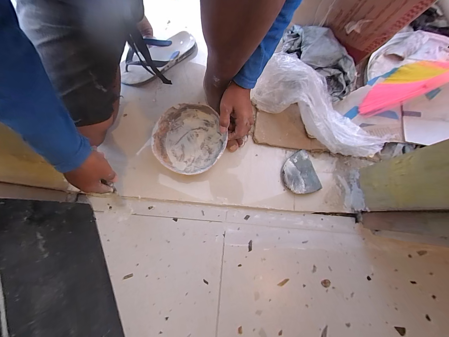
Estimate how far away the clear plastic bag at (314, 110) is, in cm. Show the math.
Opposite edges: (261, 74), (383, 146)
Actual span ≈ 33.7 cm
Span in pixels = √((383 − 261)² + (146 − 74)²) = 142 px
Focal length ≈ 190 px
Depth = focal length × actual span / span in pixels = 190 × 33.7 / 142 = 45.1 cm
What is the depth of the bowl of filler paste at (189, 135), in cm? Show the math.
Opposite edges: (151, 138), (227, 138)
Actual span ≈ 19.1 cm
Span in pixels = 227 − 151 = 76 px
Depth = focal length × actual span / span in pixels = 190 × 19.1 / 76 = 47.8 cm
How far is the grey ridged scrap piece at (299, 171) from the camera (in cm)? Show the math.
Opposite edges: (294, 152), (311, 193)
Actual span ≈ 10.9 cm
Span in pixels = √((311 − 294)² + (193 − 152)²) = 44 px
Depth = focal length × actual span / span in pixels = 190 × 10.9 / 44 = 47.1 cm
